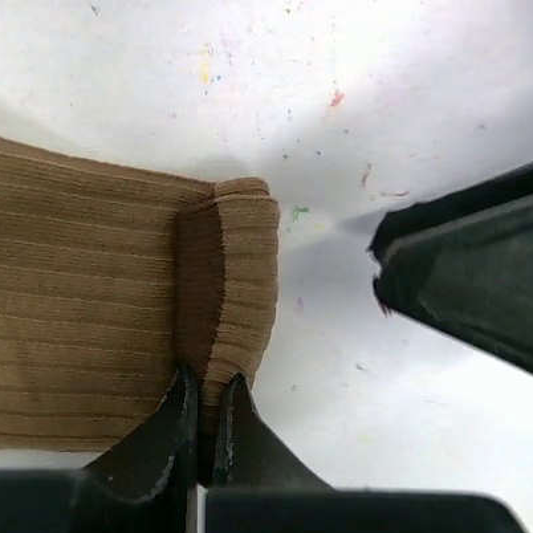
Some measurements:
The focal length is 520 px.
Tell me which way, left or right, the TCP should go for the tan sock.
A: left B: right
A
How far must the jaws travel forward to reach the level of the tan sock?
0.3 in
